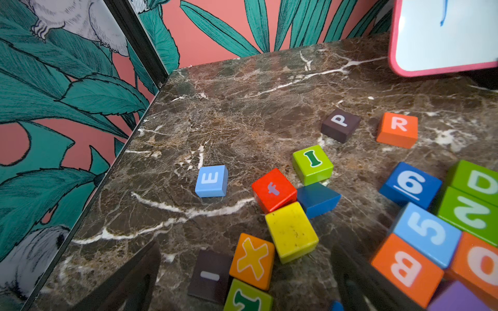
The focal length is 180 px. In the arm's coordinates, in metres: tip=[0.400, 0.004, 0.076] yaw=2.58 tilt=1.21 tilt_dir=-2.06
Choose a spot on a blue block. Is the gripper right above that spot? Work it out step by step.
Blue block: pixel (213, 175)
Spot straight below the gripper: (256, 267)
Gap right in the image ≈ -0.042 m
Gap up in the image ≈ 0.082 m
Image right, in the arm's axes = (cos(yaw), sin(yaw)) = (cos(2.58), sin(2.58)) = (-0.846, 0.533)
Image up, in the arm's axes = (-sin(yaw), cos(yaw)) = (-0.533, -0.846)
Move = gap right × image right + gap up × image up = -0.042 × (-0.846, 0.533) + 0.082 × (-0.533, -0.846) = (-0.008, -0.092) m
Goal = tip + move = (0.400, 0.004) + (-0.008, -0.092) = (0.392, -0.088) m
Distance to move = √((-0.008)² + (-0.092)²) = 0.092 m
Lined up (within 0.02 m)? 0.092 ≥ 0.02, so no
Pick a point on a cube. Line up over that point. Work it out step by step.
Cube: pixel (274, 190)
Spot straight below the gripper: (256, 267)
Gap right in the image ≈ 0.019 m
Gap up in the image ≈ 0.050 m
Image right, in the arm's axes = (cos(yaw), sin(yaw)) = (cos(2.58), sin(2.58)) = (-0.846, 0.533)
Image up, in the arm's axes = (-sin(yaw), cos(yaw)) = (-0.533, -0.846)
Move = gap right × image right + gap up × image up = 0.019 × (-0.846, 0.533) + 0.050 × (-0.533, -0.846) = (-0.043, -0.032) m
Goal = tip + move = (0.400, 0.004) + (-0.043, -0.032) = (0.357, -0.028) m
Distance to move = √((-0.043)² + (-0.032)²) = 0.054 m
Lined up already (within 0.02 m)? 0.054 ≥ 0.02, so no
